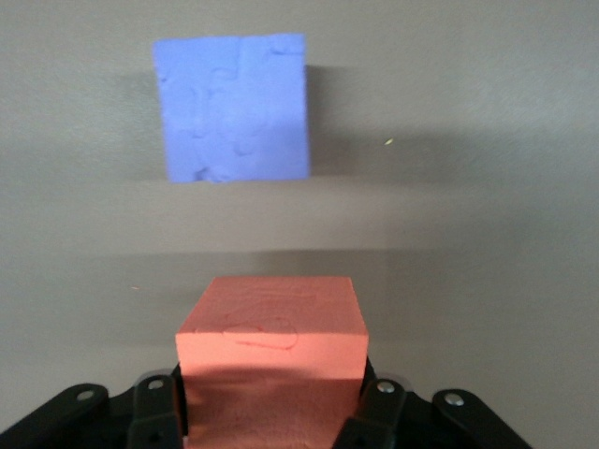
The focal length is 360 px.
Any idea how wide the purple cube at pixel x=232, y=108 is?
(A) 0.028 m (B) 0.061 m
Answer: B
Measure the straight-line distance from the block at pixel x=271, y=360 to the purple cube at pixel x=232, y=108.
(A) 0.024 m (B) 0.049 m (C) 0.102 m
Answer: C
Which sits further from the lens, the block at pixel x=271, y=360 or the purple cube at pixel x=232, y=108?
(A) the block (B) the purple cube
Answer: B
